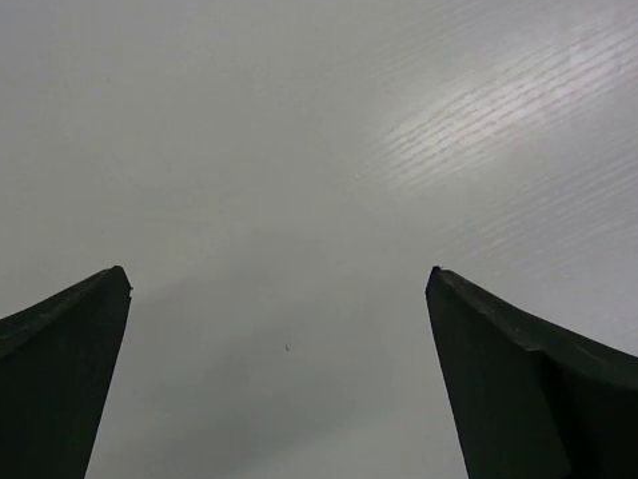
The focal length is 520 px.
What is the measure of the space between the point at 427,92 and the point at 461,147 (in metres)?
0.04

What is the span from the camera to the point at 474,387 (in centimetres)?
11.4

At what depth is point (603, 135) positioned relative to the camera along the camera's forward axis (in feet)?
0.96

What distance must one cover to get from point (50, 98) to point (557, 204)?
0.31 meters

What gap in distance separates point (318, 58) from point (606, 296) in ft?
0.70

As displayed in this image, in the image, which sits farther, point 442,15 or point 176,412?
point 176,412

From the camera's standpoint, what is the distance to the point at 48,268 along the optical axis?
32.0cm

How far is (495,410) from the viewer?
0.10 meters

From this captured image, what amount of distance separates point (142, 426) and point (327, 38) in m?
0.26

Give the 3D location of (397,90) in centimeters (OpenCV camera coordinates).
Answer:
(4.5, -8.6, 30.0)

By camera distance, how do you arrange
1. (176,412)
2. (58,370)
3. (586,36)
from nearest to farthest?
(58,370), (586,36), (176,412)

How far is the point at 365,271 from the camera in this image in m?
0.31

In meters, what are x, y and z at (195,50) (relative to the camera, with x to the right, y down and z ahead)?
(-0.074, -0.114, 0.306)

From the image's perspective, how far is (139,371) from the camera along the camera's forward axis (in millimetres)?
320

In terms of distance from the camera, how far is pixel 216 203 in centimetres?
31.1

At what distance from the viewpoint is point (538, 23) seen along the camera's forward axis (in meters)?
0.29

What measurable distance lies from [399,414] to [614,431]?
258mm

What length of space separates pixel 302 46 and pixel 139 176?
0.411 feet

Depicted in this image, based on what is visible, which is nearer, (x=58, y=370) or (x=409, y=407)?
(x=58, y=370)

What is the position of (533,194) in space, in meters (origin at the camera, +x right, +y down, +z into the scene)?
(0.121, -0.026, 0.299)

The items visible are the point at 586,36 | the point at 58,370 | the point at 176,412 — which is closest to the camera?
the point at 58,370

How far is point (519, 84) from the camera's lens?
0.969ft

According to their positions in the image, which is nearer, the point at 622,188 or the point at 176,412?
the point at 622,188
